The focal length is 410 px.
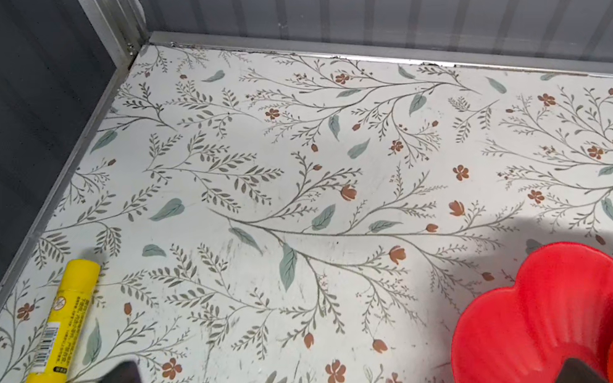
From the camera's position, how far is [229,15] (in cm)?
54.0

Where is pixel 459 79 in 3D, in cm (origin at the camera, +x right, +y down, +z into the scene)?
(18.2, -12.5, 46.7)

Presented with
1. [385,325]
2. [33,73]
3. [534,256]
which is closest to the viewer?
[534,256]

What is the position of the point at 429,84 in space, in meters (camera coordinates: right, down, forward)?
(0.146, -0.119, 0.468)

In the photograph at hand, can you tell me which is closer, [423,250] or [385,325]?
[385,325]

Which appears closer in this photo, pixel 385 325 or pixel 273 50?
pixel 385 325

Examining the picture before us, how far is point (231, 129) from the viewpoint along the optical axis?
0.46 metres

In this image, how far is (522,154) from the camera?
16.24 inches

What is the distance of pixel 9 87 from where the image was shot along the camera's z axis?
16.84 inches

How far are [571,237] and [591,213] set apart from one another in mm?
36

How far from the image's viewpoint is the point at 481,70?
1.546 ft

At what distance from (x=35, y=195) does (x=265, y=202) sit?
25.7cm

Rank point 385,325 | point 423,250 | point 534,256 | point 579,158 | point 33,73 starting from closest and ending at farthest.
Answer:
point 534,256 → point 385,325 → point 423,250 → point 579,158 → point 33,73

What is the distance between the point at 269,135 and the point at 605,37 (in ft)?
1.39

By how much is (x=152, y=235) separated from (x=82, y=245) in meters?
0.06

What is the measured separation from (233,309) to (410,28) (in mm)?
372

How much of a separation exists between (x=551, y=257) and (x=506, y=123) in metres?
0.17

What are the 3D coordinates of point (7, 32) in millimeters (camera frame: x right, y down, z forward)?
(-285, -146, 417)

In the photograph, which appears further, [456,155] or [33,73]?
[33,73]

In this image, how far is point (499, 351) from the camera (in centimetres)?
30.8

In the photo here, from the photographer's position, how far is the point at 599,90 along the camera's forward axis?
44.3 centimetres

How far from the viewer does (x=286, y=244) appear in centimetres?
39.0

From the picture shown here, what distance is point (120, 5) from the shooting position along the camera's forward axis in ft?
1.74
